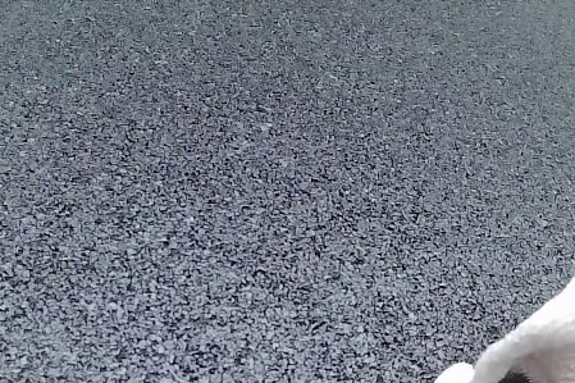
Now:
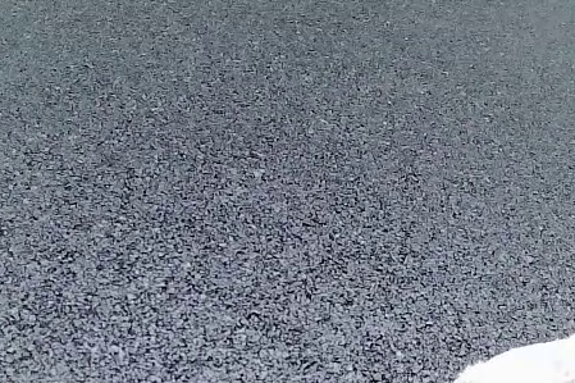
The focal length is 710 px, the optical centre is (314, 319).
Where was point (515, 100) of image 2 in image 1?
[527, 64]
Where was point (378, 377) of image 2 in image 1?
[390, 339]
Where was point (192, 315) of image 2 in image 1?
[195, 272]
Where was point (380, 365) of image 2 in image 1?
[393, 327]
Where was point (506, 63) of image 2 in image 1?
[517, 27]
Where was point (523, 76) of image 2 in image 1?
[534, 41]
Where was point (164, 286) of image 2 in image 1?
[166, 241]
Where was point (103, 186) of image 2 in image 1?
[103, 138]
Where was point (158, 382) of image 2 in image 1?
[158, 341]
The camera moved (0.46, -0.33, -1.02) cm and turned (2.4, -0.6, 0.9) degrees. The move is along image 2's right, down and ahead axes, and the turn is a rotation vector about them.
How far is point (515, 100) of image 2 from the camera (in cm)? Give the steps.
Same point in image 1: (527, 64)
Lens distortion: too large to triangulate
Depth ≈ 30.4 cm
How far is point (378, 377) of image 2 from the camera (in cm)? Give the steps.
Same point in image 1: (390, 339)
Lens distortion: small
Without the rotation = (390, 339) rotated by (-2.4, 0.6, -0.9) degrees = (398, 368)
Shift in x = 398 - 378 = 20 px
Pixels from centre = 398 - 314 = 84 px
Depth = (focal length * move right - pixels from centre * move ahead) / shift = (710 * 0.46 - 84 * (-1.02)) / 20 = (326.6 - (-85.68)) / 20 = 412.28 / 20 = 20.6 cm
